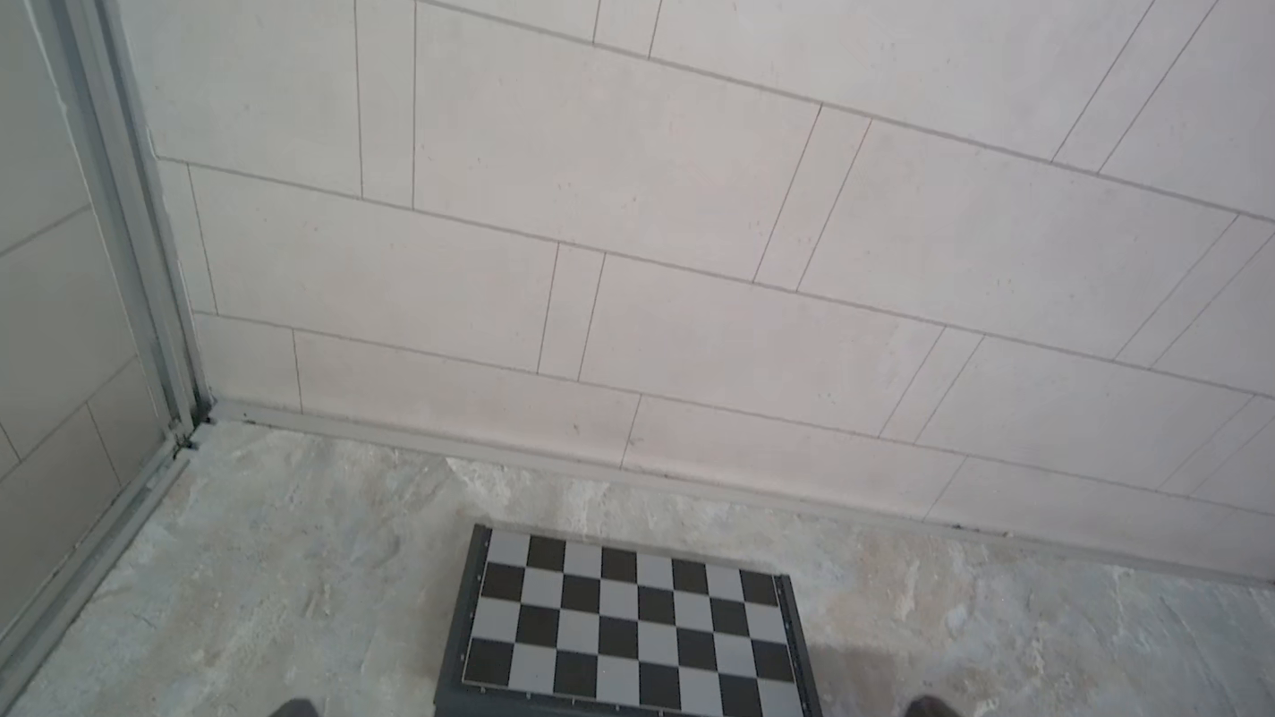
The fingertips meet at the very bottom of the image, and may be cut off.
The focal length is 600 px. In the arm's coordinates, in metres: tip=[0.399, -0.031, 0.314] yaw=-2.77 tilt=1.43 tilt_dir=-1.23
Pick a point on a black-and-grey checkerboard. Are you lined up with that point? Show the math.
Black-and-grey checkerboard: pixel (606, 625)
Spot straight below the gripper: below the picture
Gap right in the picture ≈ 0.048 m
Gap up in the picture ≈ 0.189 m
Picture right, in the arm's axes = (cos(yaw), sin(yaw)) = (cos(-2.77), sin(-2.77)) = (-0.932, -0.363)
Picture up, in the arm's axes = (-sin(yaw), cos(yaw)) = (0.363, -0.932)
Move = gap right × picture right + gap up × picture up = 0.048 × (-0.932, -0.363) + 0.189 × (0.363, -0.932) = (0.024, -0.194) m
New position = tip + move = (0.399, -0.031) + (0.024, -0.194) = (0.423, -0.225) m
Length of the move = √(0.024² + (-0.194)²) = 0.195 m
Lined up (within 0.02 m)? 0.195 ≥ 0.02, so no
